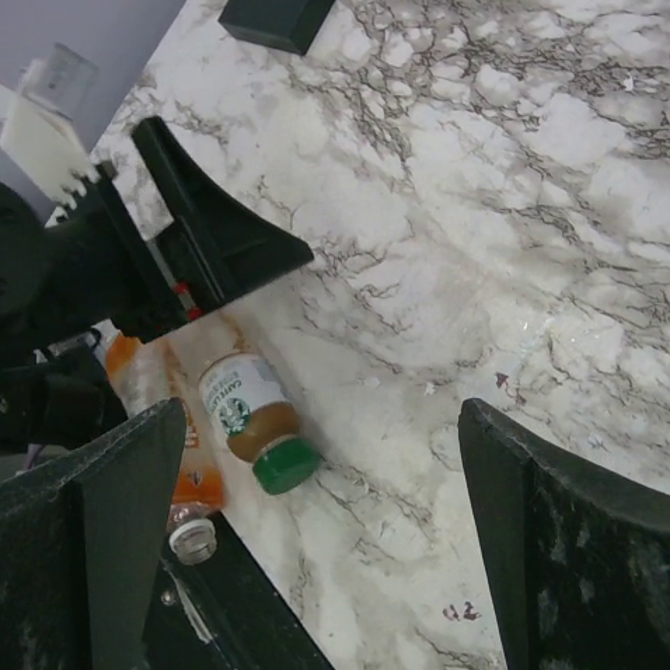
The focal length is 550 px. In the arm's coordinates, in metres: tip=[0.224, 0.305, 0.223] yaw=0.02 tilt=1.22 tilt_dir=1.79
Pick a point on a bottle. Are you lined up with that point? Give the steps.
Bottle: at (247, 402)
Spot straight below the gripper: (504, 462)
Error right in the picture ≈ -0.152 m
Error up in the picture ≈ 0.044 m
Picture right, in the arm's axes = (cos(yaw), sin(yaw)) = (cos(0.02), sin(0.02)) = (1.000, 0.020)
Picture up, in the arm's axes = (-sin(yaw), cos(yaw)) = (-0.020, 1.000)
Move = error right × picture right + error up × picture up = -0.152 × (1.000, 0.020) + 0.044 × (-0.020, 1.000) = (-0.153, 0.041) m
Target = tip + move = (0.224, 0.305) + (-0.153, 0.041) = (0.071, 0.346) m
Distance to move = √((-0.153)² + 0.041²) = 0.158 m
Lined up (within 0.02 m)? 0.158 ≥ 0.02, so no
